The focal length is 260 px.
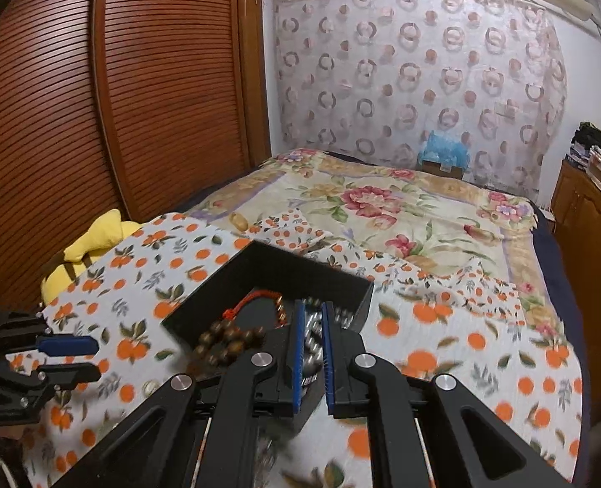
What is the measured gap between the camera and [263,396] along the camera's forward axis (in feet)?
0.22

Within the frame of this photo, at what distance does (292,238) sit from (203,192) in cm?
51.6

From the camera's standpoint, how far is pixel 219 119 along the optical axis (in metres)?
1.09

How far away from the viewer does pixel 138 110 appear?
0.71m

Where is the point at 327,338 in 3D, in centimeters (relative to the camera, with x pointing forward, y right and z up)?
(9.3, 1.0, -3.6)

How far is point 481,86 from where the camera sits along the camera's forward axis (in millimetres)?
1216

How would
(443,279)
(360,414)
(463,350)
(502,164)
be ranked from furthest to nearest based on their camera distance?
1. (502,164)
2. (443,279)
3. (463,350)
4. (360,414)

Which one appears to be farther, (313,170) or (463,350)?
(313,170)

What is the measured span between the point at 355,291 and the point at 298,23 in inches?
89.00

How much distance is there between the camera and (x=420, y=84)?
145.3cm

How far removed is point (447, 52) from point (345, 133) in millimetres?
1075

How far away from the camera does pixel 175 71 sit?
0.77 m

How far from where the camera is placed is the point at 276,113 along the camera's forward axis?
2107 mm

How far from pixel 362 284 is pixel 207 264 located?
208 mm

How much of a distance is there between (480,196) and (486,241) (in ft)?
1.24

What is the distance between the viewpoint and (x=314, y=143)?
84.02 inches

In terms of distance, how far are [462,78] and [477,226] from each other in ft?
4.08

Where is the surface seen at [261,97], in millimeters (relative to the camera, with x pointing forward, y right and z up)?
(1907, -335, 1221)

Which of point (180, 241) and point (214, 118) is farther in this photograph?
point (214, 118)

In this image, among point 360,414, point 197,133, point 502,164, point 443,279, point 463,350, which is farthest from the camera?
point 502,164

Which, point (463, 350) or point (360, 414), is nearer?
point (360, 414)

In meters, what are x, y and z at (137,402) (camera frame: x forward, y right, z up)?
(0.172, -0.154, -0.147)

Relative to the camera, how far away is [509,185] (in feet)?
4.65
